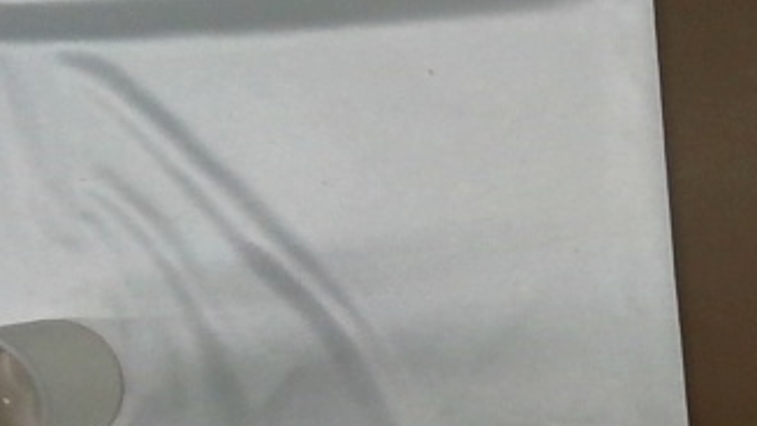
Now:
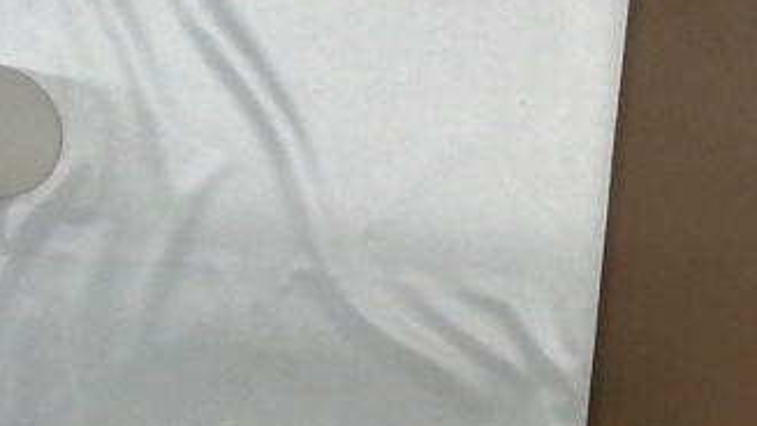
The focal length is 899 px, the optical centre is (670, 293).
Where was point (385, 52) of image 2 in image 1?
[432, 228]
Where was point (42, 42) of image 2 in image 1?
[95, 286]
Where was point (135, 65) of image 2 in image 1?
[189, 290]
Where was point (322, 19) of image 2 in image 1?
[366, 209]
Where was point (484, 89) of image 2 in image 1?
[537, 244]
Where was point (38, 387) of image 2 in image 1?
out of view
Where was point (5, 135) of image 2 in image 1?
[76, 387]
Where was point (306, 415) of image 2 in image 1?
out of view
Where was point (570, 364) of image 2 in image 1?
out of view
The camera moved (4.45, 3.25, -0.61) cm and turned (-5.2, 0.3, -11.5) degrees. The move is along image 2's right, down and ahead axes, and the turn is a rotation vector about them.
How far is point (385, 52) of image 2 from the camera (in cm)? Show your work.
In image 1: (432, 228)
Lens distortion: small
With the camera's turn undone = (432, 228) rotated by (5.2, -0.3, 11.5) degrees = (450, 98)
Parallax in x = 450 − 385 = 65 px
Pixels from centre = 450 − 670 = -220 px
Depth = (focal length × move right − pixels from centre × move ahead) / parallax = (899 × 4.45 − (-220) × (-0.61)) / 65 = (4000.55 − 134.2) / 65 = 3866.35 / 65 = 59.5 cm
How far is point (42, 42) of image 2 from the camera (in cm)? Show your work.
In image 1: (95, 286)
Lens distortion: too large to triangulate
Depth by eye ≈ 58.7 cm
